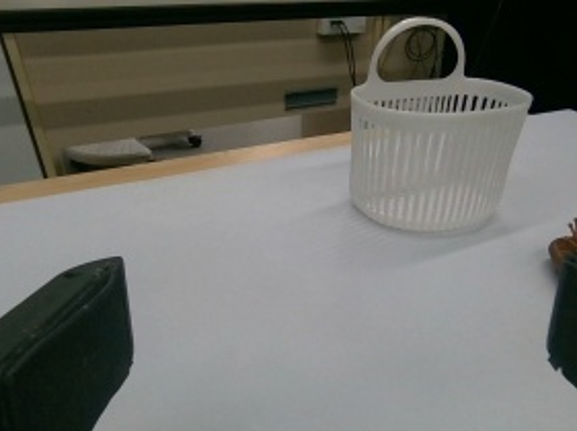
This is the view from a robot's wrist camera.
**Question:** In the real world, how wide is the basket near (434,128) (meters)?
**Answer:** Best guess: 0.124 meters.

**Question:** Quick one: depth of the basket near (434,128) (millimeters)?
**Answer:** Close to 291 millimeters.

